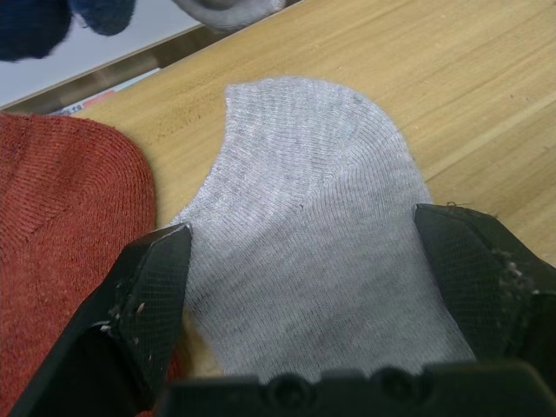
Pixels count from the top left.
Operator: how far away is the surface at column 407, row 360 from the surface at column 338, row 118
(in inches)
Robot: 3.1 in
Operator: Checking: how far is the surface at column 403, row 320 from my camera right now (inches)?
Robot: 3.7 in
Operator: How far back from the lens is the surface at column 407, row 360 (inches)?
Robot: 3.5 in
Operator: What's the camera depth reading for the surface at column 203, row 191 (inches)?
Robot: 4.4 in
